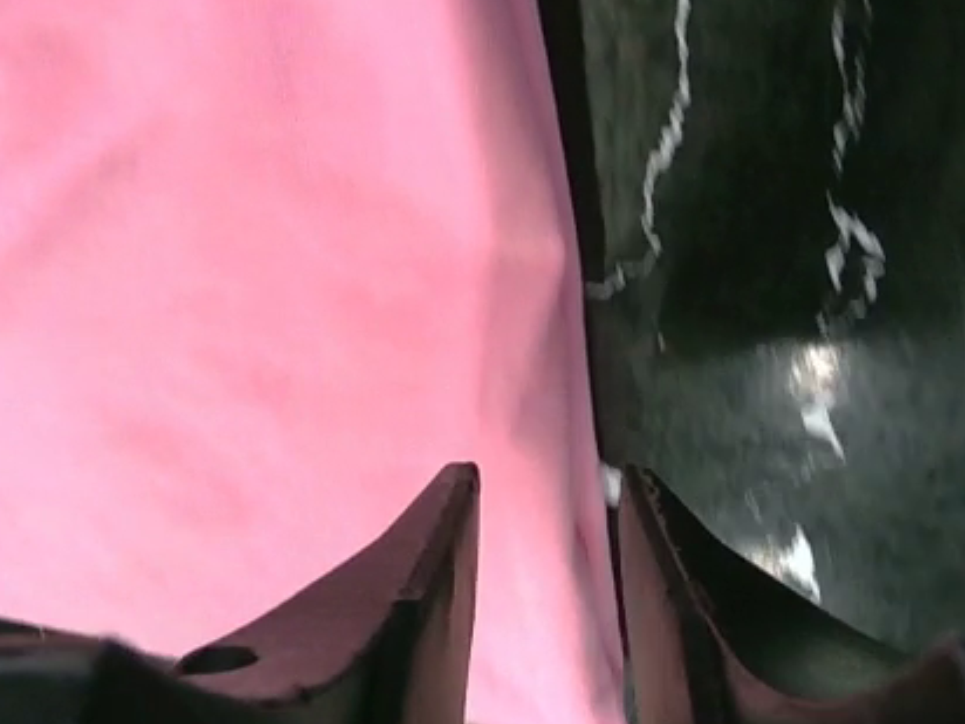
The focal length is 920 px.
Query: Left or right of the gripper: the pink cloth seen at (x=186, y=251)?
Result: Left.
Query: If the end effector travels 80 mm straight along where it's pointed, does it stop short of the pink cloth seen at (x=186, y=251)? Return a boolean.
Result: False
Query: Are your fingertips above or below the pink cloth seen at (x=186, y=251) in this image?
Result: Below.
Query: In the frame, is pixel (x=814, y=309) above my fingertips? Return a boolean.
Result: True.
